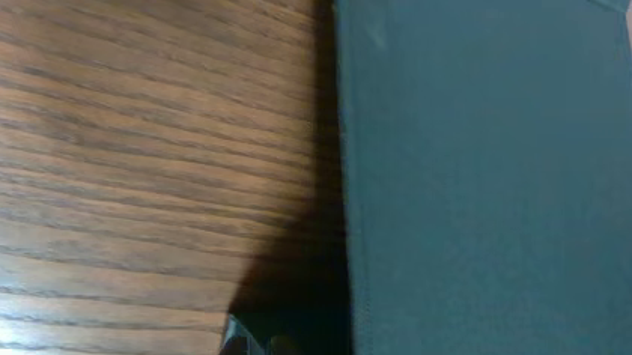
Input: Quick one: depth of the spot at pixel 169,27, in inches? Just the number.
Output: 5.9
Input: Could you tell me how far apart the spot at pixel 486,259 and the spot at pixel 276,307 really are, in inches? Just the number.
Output: 3.4
Input: Would the spot at pixel 200,322 be more than 2.9 in from the camera in this shot?
Output: Yes
